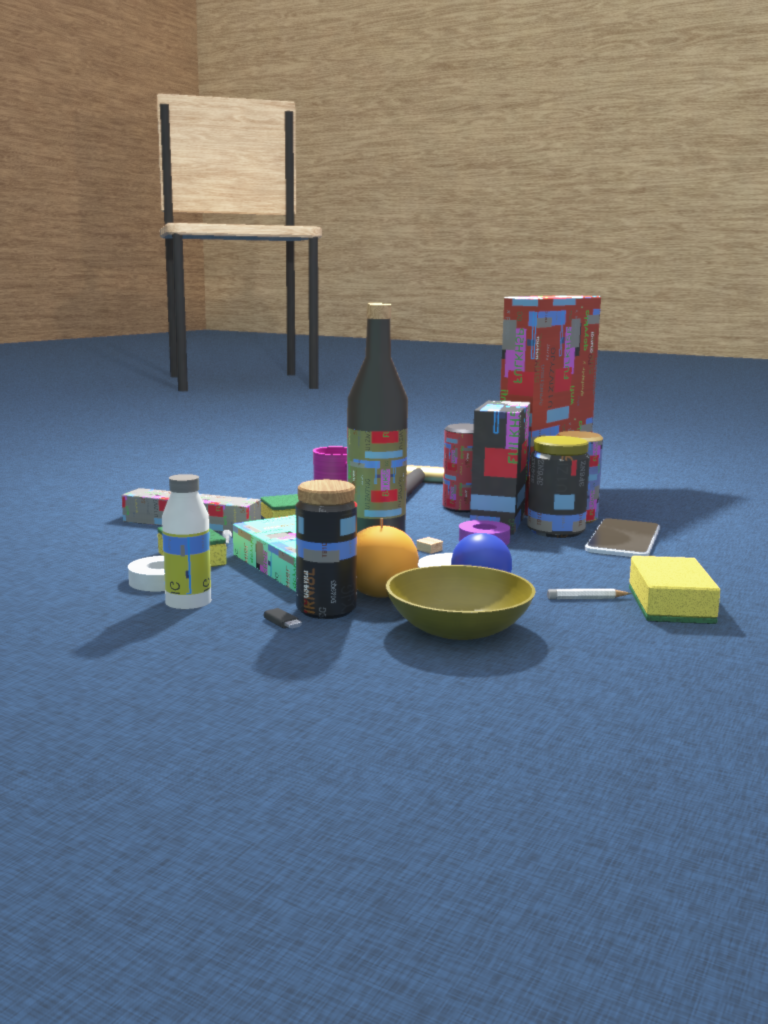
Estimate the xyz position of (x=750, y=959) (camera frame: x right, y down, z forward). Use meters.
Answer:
(0.188, 0.230, 0.495)

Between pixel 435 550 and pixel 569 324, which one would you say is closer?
pixel 435 550

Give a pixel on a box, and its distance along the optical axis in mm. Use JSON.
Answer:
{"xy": [500, 462], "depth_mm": 1275}

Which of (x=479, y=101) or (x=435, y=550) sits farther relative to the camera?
(x=479, y=101)

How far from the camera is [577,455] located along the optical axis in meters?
1.257

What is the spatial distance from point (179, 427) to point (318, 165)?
3276 millimetres

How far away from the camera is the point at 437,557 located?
1171 mm

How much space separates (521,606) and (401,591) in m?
0.134

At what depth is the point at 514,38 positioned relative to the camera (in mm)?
4354

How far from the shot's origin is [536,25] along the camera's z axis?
14.090 feet

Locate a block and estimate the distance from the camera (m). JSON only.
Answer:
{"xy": [429, 545], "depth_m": 1.200}

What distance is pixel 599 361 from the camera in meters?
3.876

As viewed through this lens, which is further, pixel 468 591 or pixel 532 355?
pixel 532 355

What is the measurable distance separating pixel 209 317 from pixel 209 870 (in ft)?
17.126

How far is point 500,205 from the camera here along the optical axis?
454.5 centimetres

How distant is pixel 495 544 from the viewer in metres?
1.026

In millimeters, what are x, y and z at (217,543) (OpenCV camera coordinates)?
(-195, 37, 1129)

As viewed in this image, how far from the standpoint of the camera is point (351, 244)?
4.980 meters

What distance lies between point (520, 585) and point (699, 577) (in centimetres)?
19.1
